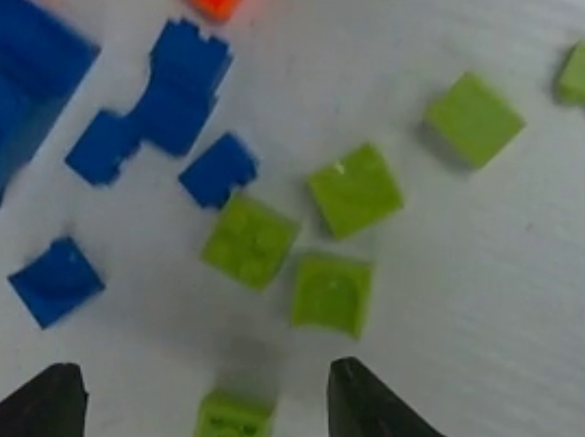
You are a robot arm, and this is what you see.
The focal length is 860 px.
Please state how far the lime green brick @ (333, 283) has to travel left/right, up/down and forward/back, in directions relative to the camera, to get to the lime green lego @ (353, 190). I need it in meters. Count right and up and forward as positive.
(0.004, 0.020, -0.003)
width of the lime green brick @ (333, 283) less than 0.03 m?
yes
